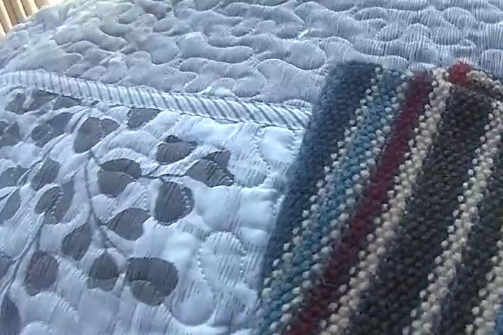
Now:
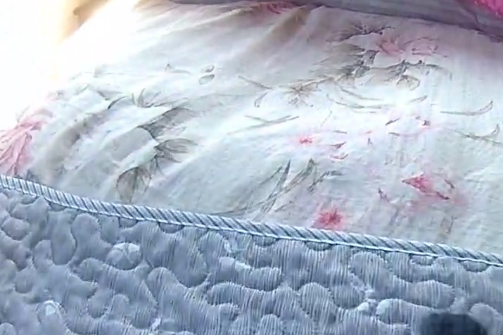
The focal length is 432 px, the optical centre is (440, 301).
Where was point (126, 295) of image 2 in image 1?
[273, 20]
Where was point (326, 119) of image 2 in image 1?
out of view
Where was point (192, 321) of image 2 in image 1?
[340, 29]
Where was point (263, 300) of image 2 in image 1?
[410, 16]
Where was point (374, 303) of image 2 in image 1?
out of view
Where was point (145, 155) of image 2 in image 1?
out of view
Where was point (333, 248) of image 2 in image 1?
out of view
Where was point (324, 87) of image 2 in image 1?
out of view
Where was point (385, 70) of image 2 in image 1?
out of view
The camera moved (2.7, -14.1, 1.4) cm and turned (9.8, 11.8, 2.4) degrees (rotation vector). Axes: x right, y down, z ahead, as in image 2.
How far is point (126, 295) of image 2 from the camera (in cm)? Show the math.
In image 1: (273, 20)
Lens distortion: too large to triangulate
Estimated depth ≈ 21.4 cm
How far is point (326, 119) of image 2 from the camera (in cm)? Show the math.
In image 1: out of view, so can't triangulate
Estimated depth ≈ 33.3 cm
